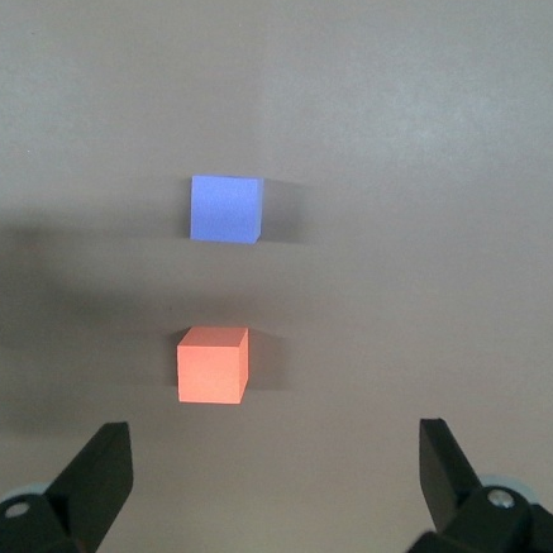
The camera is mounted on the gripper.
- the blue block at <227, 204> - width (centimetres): 6.4
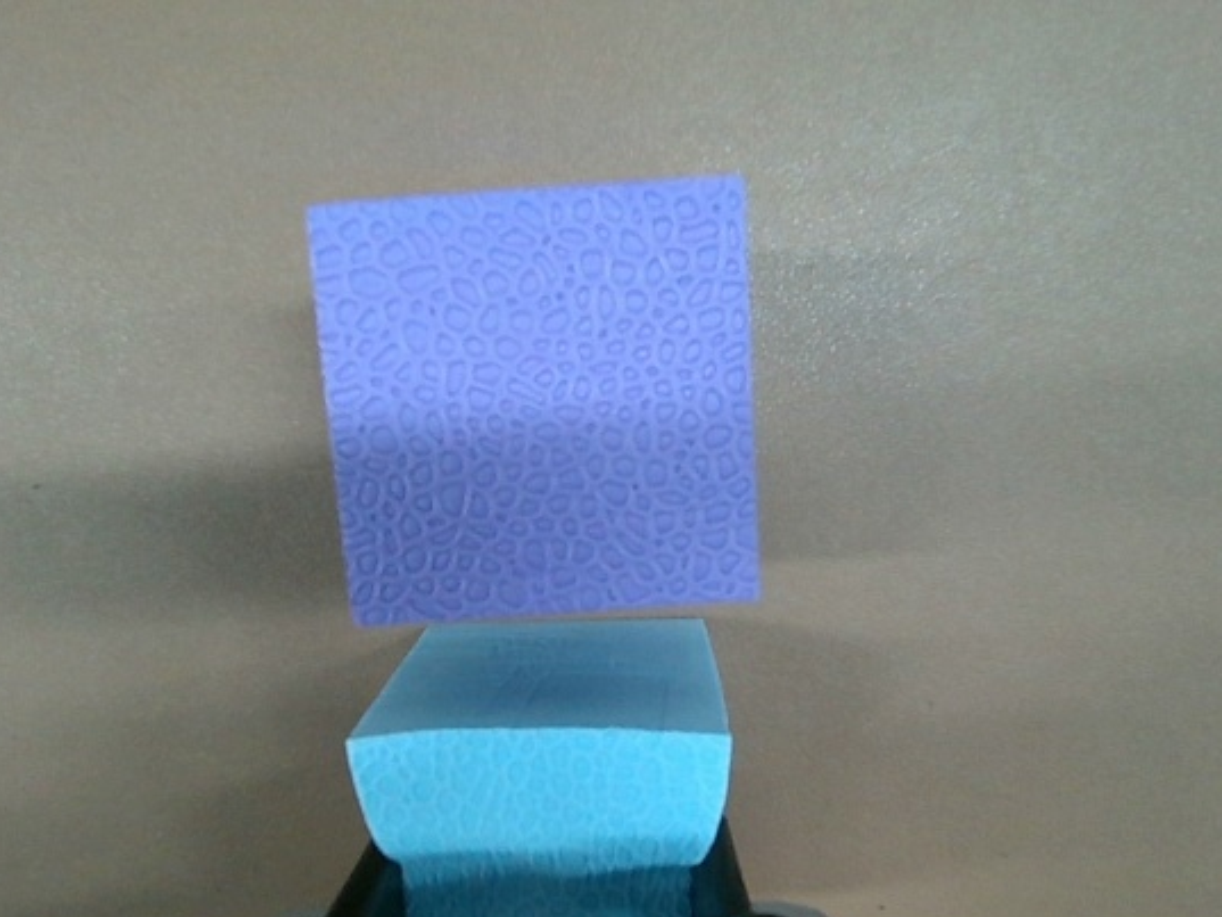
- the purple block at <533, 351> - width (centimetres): 5.8
